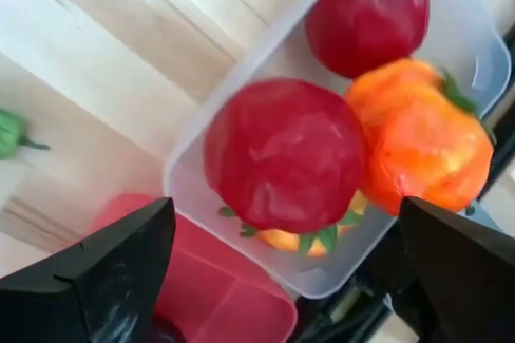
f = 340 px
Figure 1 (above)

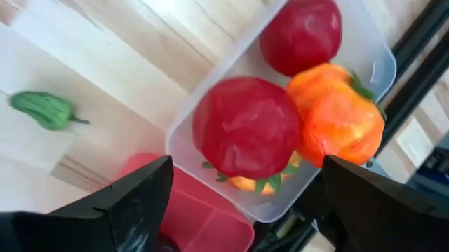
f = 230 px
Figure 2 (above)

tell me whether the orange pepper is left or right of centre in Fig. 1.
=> right
